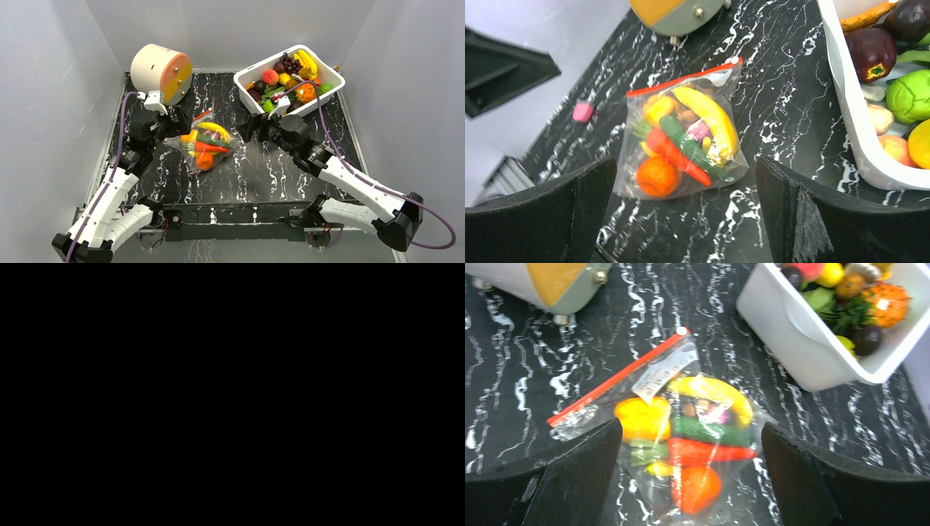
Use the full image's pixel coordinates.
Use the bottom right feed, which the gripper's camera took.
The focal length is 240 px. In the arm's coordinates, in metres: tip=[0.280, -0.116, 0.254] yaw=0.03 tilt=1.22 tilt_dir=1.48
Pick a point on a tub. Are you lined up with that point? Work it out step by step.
Tub: pixel (794, 345)
Spot straight below the gripper: (648, 453)
Error right in the picture ≈ 0.253 m
Error up in the picture ≈ 0.200 m
Picture right, in the arm's axes = (cos(yaw), sin(yaw)) = (cos(0.03), sin(0.03)) = (1.000, 0.030)
Picture up, in the arm's axes = (-sin(yaw), cos(yaw)) = (-0.030, 1.000)
Move = error right × picture right + error up × picture up = 0.253 × (1.000, 0.030) + 0.200 × (-0.030, 1.000) = (0.247, 0.208) m
Goal = tip + move = (0.280, -0.116) + (0.247, 0.208) = (0.527, 0.092) m
Distance to move = √(0.247² + 0.208²) = 0.323 m
Lined up (within 0.02 m)? 0.323 ≥ 0.02, so no
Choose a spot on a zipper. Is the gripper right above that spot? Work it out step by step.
Zipper: pixel (616, 377)
Spot straight below the gripper: (648, 453)
Error right in the picture ≈ -0.053 m
Error up in the picture ≈ 0.127 m
Picture right, in the arm's axes = (cos(yaw), sin(yaw)) = (cos(0.03), sin(0.03)) = (1.000, 0.030)
Picture up, in the arm's axes = (-sin(yaw), cos(yaw)) = (-0.030, 1.000)
Move = error right × picture right + error up × picture up = -0.053 × (1.000, 0.030) + 0.127 × (-0.030, 1.000) = (-0.057, 0.125) m
Goal = tip + move = (0.280, -0.116) + (-0.057, 0.125) = (0.223, 0.009) m
Distance to move = √((-0.057)² + 0.125²) = 0.137 m
Lined up (within 0.02 m)? 0.137 ≥ 0.02, so no
